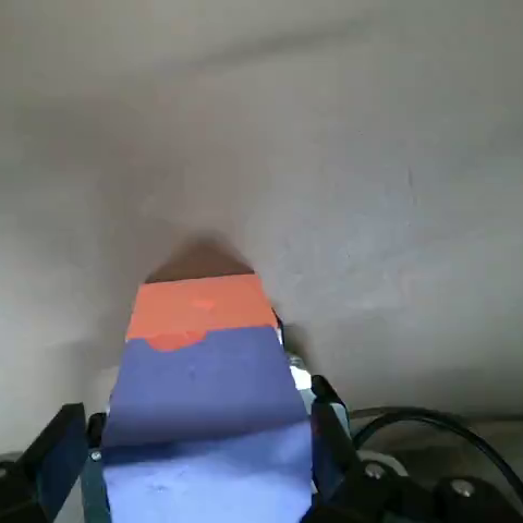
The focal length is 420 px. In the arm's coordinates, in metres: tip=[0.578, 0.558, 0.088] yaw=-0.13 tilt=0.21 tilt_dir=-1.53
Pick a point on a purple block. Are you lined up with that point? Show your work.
Purple block: at (203, 403)
Where the gripper would land: (201, 411)
Gap right in the picture ~ 0.001 m
Gap up in the picture ~ 0.020 m
Picture right, in the arm's axes = (cos(yaw), sin(yaw)) = (cos(-0.13), sin(-0.13)) = (0.992, -0.130)
Picture up, in the arm's axes = (-sin(yaw), cos(yaw)) = (0.130, 0.992)
Move = gap right * picture right + gap up * picture up = 0.001 * (0.992, -0.130) + 0.020 * (0.130, 0.992) = (0.004, 0.020) m
Target = tip + move = (0.578, 0.558) + (0.004, 0.020) = (0.582, 0.578) m
Distance to move = sqrt(0.004**2 + 0.020**2) = 0.02040 m
Lined up (within 0.02 m)? 0.02040 >= 0.02, so no
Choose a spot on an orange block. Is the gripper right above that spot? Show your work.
Orange block: at (201, 305)
Where the gripper would land: (201, 411)
Gap right in the picture ~ 0.000 m
Gap up in the picture ~ 0.023 m
Picture right, in the arm's axes = (cos(yaw), sin(yaw)) = (cos(-0.13), sin(-0.13)) = (0.992, -0.130)
Picture up, in the arm's axes = (-sin(yaw), cos(yaw)) = (0.130, 0.992)
Move = gap right * picture right + gap up * picture up = 0.000 * (0.992, -0.130) + 0.023 * (0.130, 0.992) = (0.003, 0.023) m
Target = tip + move = (0.578, 0.558) + (0.003, 0.023) = (0.581, 0.581) m
Distance to move = sqrt(0.003**2 + 0.023**2) = 0.023 m
Lined up (within 0.02 m)? 0.023 >= 0.02, so no
